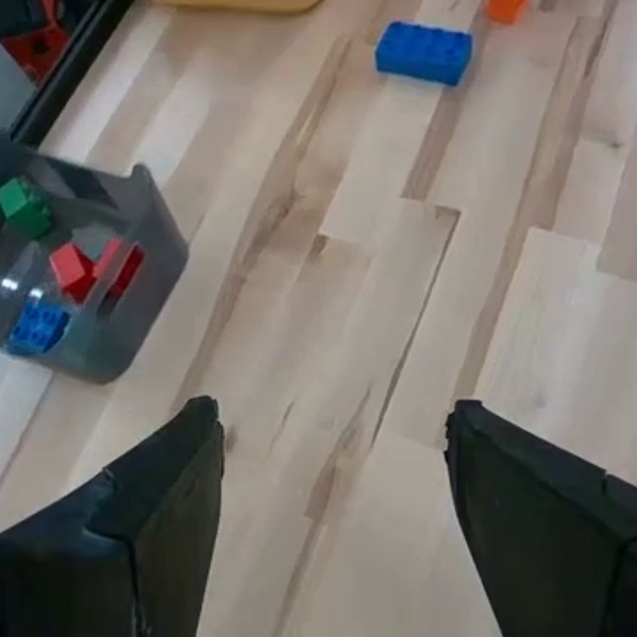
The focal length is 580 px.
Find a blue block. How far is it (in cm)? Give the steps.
Location: (423, 52)
Endpoints: (379, 43), (469, 61)
Apparent size = √((469 - 379)² + (61 - 43)²) = 92 px
Physical size ≈ 6.7 cm
Depth = focal length × physical size / apparent size = 580 × 6.7 / 92 = 42.2 cm
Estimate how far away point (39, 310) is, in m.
0.40
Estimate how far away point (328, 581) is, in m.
0.32
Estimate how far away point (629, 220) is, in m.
0.35
